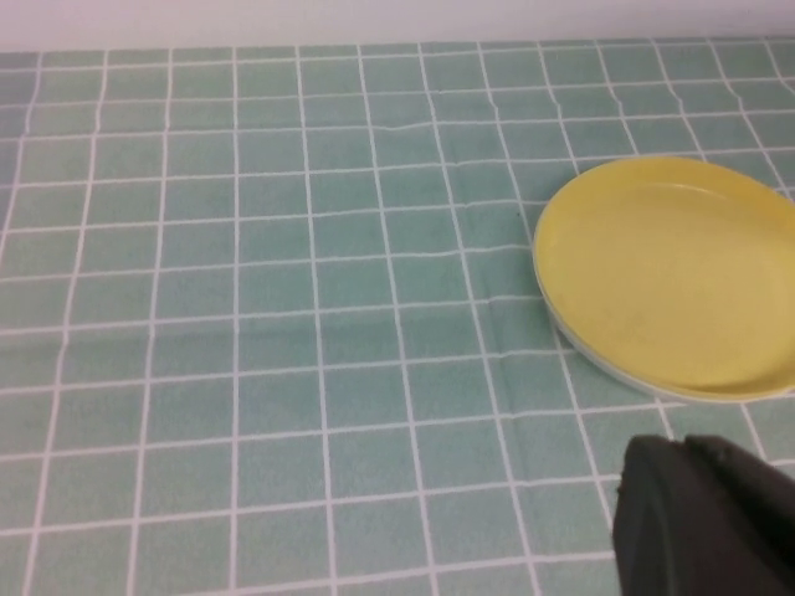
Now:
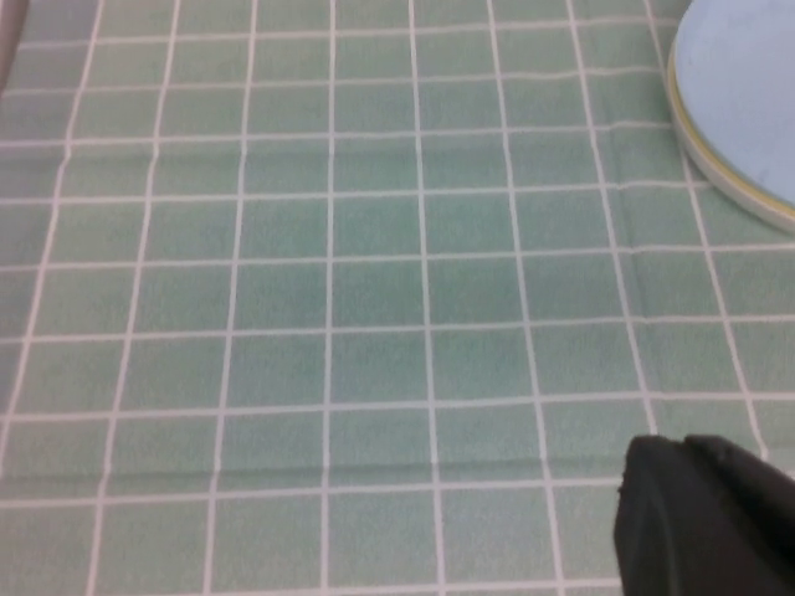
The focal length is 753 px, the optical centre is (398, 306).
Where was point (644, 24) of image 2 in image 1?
[514, 206]
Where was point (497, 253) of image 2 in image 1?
[395, 425]
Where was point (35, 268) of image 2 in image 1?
out of view
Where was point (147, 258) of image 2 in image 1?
[57, 449]
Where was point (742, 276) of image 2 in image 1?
[611, 436]
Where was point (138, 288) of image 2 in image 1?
[49, 481]
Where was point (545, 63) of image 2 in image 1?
[430, 243]
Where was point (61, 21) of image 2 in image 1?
out of view
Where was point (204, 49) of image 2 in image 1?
[114, 237]
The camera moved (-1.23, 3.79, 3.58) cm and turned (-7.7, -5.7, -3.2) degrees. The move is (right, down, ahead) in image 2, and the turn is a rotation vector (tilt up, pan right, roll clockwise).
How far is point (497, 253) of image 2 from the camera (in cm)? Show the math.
Same point in image 1: (395, 425)
Lens distortion: small
With the camera's turn undone = (395, 425) rotated by (7.7, 5.7, 3.2) degrees = (466, 325)
Disparity in y = 325 − 253 = 72 px
Pixels from centre = 325 − 306 = 19 px
Depth = (focal length × move down − pixels from centre × move ahead) / disparity = (753 × 3.79 − 19 × 3.58) / 72 = (2853.87 − 68.02) / 72 = 2785.85 / 72 = 38.7 cm
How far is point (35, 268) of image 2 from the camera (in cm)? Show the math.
Same point in image 1: out of view, so can't triangulate
Depth by eye ≈ 40.9 cm
